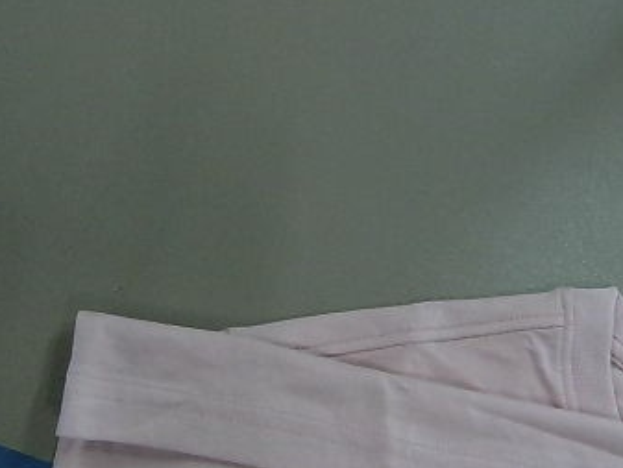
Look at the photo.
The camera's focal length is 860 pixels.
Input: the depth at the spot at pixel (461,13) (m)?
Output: 0.366 metres.
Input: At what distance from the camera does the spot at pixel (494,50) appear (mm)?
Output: 364 millimetres.
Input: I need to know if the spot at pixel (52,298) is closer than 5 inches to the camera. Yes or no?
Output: No.
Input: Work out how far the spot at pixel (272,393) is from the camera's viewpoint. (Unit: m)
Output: 0.297 metres.
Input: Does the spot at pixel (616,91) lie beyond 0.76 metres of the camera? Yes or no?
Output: No.
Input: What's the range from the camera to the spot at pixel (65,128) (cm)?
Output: 31.6 centimetres.
